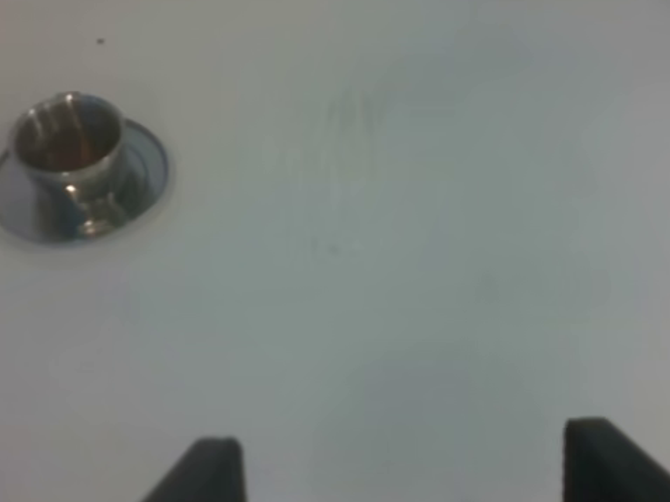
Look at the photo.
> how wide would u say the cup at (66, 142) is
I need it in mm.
47 mm.
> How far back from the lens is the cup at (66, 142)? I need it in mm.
445 mm.
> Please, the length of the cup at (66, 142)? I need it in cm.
7.3 cm.
